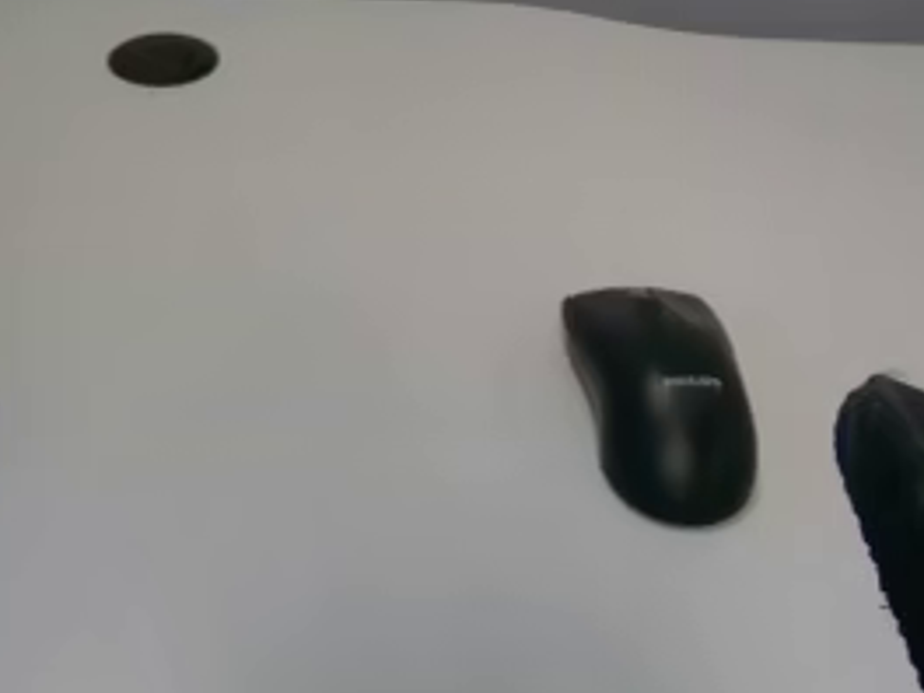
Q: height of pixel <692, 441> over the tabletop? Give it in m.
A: Its height is 0.023 metres.
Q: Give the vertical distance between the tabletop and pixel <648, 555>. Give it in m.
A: It's 0.000 metres up.
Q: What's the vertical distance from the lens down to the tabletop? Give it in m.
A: It's 0.297 metres up.
